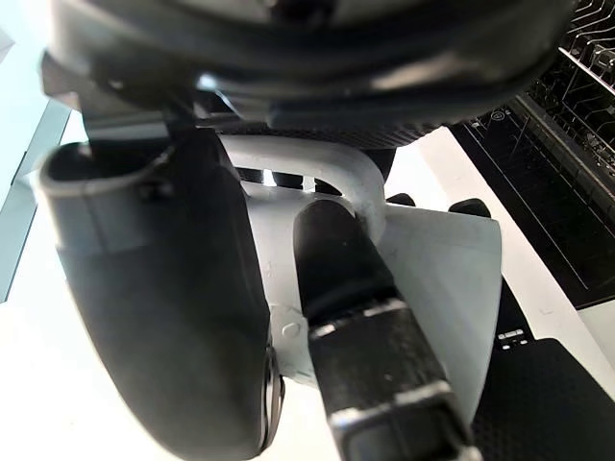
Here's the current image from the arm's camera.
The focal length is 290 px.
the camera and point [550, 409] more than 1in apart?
Yep.
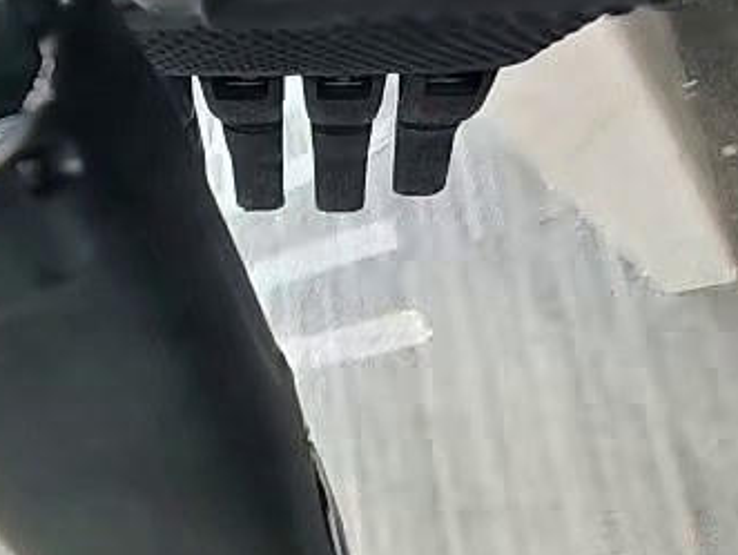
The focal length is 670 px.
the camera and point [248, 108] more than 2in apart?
Yep.
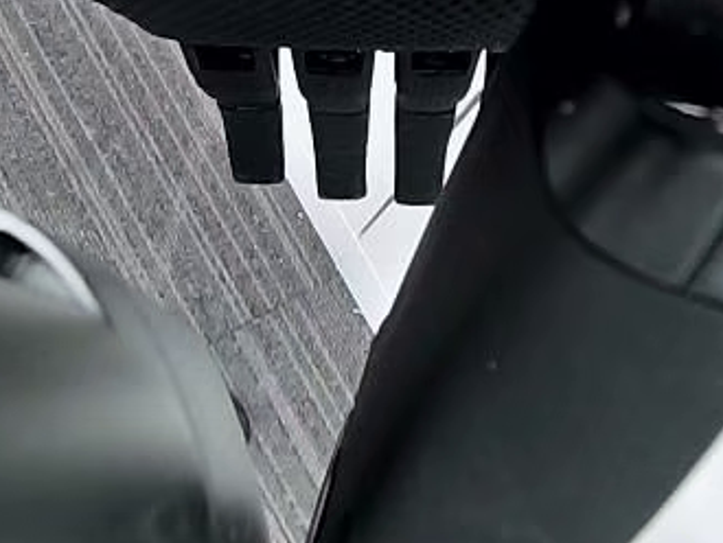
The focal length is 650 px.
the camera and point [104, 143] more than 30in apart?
Nope.
